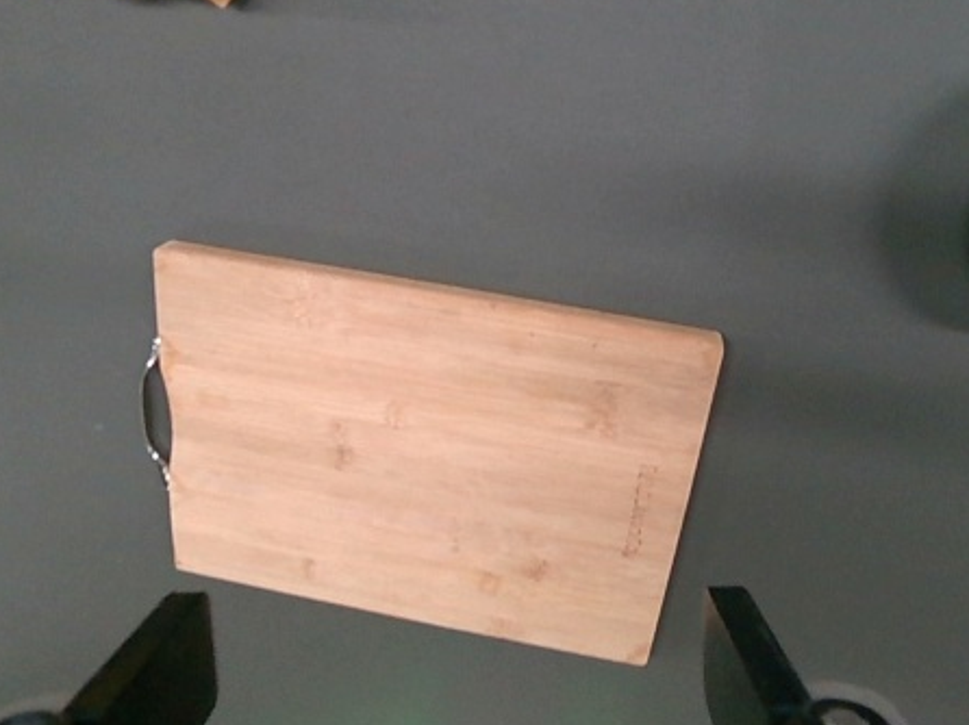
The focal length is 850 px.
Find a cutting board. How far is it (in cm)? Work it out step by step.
Position in the image: (444, 456)
Endpoints: (169, 409), (687, 500)
Apparent size = sqrt((687 - 169)^2 + (500 - 409)^2) = 526 px
Actual size ≈ 32.4 cm
Depth = focal length * actual size / apparent size = 850 * 32.4 / 526 = 52.4 cm
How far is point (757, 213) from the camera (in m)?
0.439
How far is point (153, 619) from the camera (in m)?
0.137
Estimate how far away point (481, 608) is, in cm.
55.2
